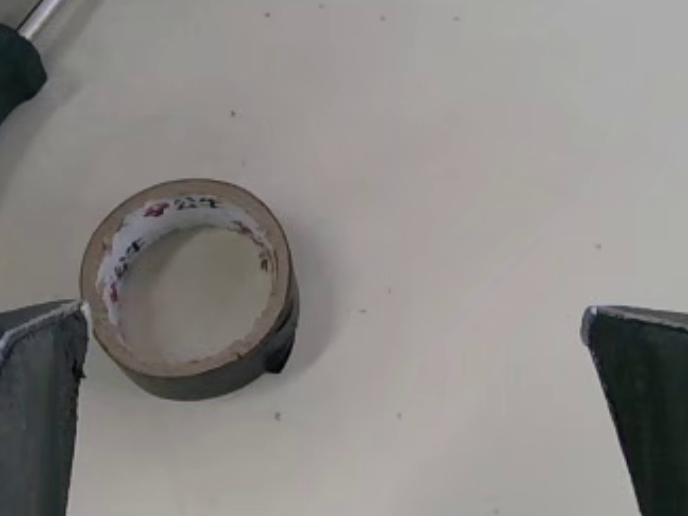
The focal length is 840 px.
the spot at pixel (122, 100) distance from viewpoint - 245 mm
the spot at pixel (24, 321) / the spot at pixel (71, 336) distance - 15 mm
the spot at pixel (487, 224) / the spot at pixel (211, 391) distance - 84 mm
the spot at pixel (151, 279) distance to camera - 210 mm
